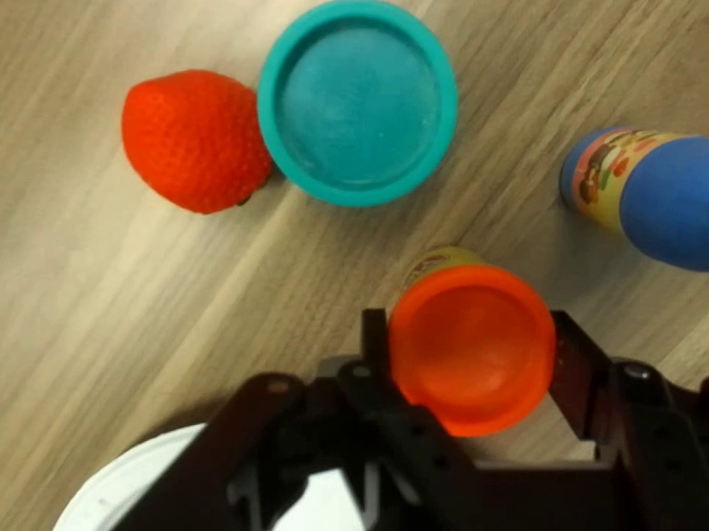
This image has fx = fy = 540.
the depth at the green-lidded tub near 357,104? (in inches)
5.5 in.
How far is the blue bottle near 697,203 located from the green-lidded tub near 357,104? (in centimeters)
8.3 cm.
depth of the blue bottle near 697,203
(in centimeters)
11.8 cm.
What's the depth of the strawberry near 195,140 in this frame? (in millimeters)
153 mm.
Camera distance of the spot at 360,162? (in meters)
0.143 m.
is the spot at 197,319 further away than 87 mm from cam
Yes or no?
Yes.
